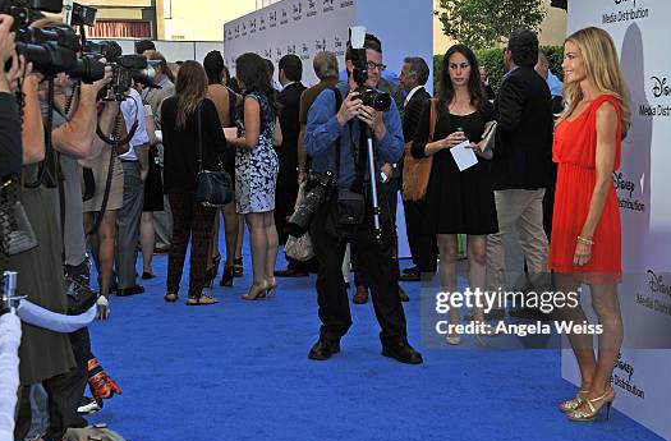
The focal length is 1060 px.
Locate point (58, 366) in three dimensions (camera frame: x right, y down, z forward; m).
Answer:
(-0.93, 0.49, 3.56)

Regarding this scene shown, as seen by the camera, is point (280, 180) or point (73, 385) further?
point (280, 180)

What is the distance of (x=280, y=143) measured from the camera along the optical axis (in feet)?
28.5

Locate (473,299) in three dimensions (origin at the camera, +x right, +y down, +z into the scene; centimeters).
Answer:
(90, 51, 688)

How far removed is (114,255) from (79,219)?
4056mm

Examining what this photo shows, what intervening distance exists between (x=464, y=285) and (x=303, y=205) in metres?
2.54

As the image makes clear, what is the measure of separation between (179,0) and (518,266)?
1121 inches

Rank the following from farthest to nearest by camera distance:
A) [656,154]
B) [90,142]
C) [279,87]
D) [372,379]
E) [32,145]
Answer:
[279,87] > [372,379] > [656,154] > [90,142] > [32,145]

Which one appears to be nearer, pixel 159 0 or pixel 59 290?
pixel 59 290

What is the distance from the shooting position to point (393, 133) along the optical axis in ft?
20.2

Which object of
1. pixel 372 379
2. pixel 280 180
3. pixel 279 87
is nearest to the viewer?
pixel 372 379

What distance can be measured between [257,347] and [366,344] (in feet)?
2.29

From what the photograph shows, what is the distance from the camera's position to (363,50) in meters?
6.05

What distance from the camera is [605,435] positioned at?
4.91m

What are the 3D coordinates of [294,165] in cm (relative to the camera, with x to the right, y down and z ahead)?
(-37, -50, 968)

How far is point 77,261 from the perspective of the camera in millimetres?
4574

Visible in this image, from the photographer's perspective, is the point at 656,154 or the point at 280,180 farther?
the point at 280,180

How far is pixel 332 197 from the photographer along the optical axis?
615cm

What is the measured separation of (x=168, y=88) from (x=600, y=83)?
17.8 feet

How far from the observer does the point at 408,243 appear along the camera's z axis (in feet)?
32.1

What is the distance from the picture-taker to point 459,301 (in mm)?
7128

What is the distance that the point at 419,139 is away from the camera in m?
6.61

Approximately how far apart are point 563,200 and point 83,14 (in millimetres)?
2342
